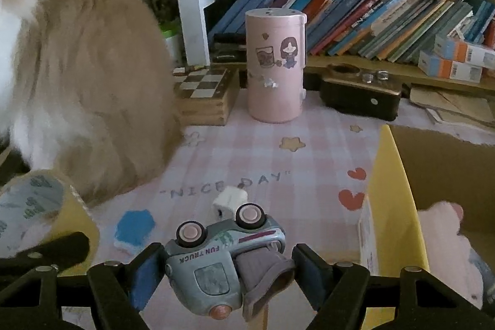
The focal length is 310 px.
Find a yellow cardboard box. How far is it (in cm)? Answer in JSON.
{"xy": [390, 198], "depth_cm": 19.5}
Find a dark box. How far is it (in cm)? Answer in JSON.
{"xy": [362, 98], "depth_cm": 44.5}
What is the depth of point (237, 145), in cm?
42.4
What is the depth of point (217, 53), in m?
0.58
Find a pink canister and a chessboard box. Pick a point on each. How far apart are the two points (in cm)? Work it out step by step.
Pink canister: pixel (274, 64), depth ≈ 40.6 cm
Chessboard box: pixel (205, 94), depth ≈ 45.4 cm
Offset across the image ≈ 10.1 cm
Depth offset = 45.4 − 40.6 = 4.8 cm
Total distance = √(offset across the image² + depth offset²) = √(10.1² + 4.8²) = 11.2 cm
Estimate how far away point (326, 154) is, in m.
0.39
